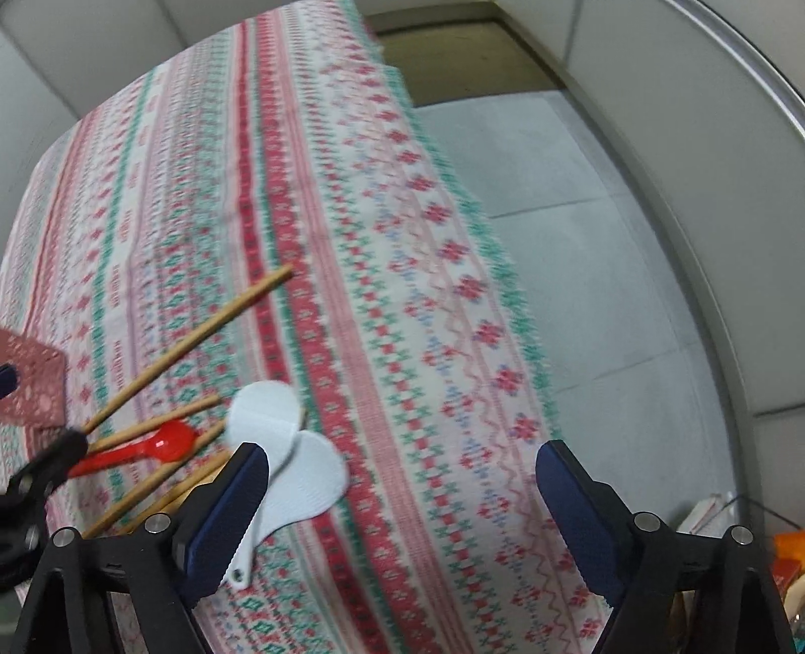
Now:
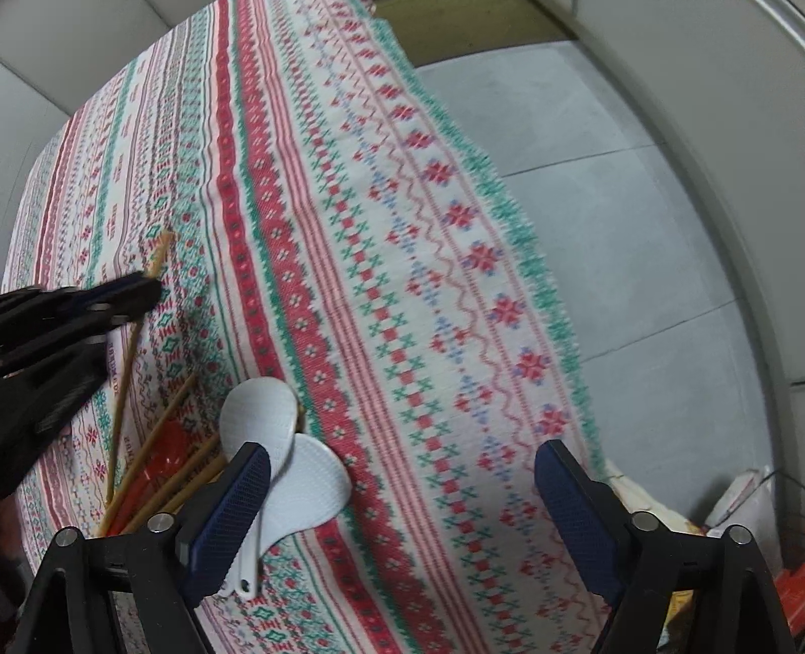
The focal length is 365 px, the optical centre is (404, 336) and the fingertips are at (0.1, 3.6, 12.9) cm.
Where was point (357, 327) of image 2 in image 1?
[360, 341]
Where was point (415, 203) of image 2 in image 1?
[415, 239]
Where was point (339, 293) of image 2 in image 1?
[345, 310]
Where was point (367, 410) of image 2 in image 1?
[365, 412]
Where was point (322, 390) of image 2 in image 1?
[325, 393]
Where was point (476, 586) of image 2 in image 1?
[457, 574]
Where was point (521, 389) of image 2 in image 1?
[498, 399]
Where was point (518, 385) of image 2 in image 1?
[496, 396]
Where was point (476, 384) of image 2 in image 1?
[460, 394]
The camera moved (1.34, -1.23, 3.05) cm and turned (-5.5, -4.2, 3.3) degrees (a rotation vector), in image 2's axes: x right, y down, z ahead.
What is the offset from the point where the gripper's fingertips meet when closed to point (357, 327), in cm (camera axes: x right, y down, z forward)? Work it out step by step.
Match in image 1: (360, 341)
Lens distortion: small
Without the rotation = (360, 341) rotated by (5.5, 4.2, -3.3) degrees = (386, 308)
Parallax in x = 386 − 357 = 29 px
Pixels from centre = 386 − 404 = -18 px
Depth = (focal length × move right − pixels from centre × move ahead) ÷ parallax = (365 × 1.34 − (-18) × 3.05) ÷ 29 = (489.1 − (-54.9)) ÷ 29 = 544 ÷ 29 = 18.8 cm
Right of the camera = (x − centre x) × depth ÷ focal length = (357 − 404) × 18.8 ÷ 365 = -2.4 cm
Down from the camera = (y − centre y) × depth ÷ focal length = (327 − 336) × 18.8 ÷ 365 = -0.5 cm
From the fingertips = (right, down, depth) − fingertips = (-2.4, -0.5, 18.8) − (0.1, 3.6, 12.9) = (-2.5, -4.1, 5.9) cm
Between the fingers? no
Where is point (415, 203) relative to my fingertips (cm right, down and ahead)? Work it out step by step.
Match in image 1: (415, 239)
Lens distortion: small
Without the rotation = (415, 239) rotated by (5.5, 4.2, -3.3) degrees = (436, 199)
Parallax in x = 436 − 415 = 21 px
Pixels from centre = 436 − 404 = 32 px
Depth = (focal length × move right − pixels from centre × move ahead) ÷ parallax = (365 × 1.34 − 32 × 3.05) ÷ 21 = (489.1 − 97.6) ÷ 21 = 391.5 ÷ 21 = 18.6 cm
Right of the camera ≈ 0.6 cm
Down from the camera ≈ -7.1 cm
From the fingertips = (right, down, depth) − fingertips = (0.6, -7.1, 18.6) − (0.1, 3.6, 12.9) = (0.5, -10.7, 5.7) cm
Between the fingers? no
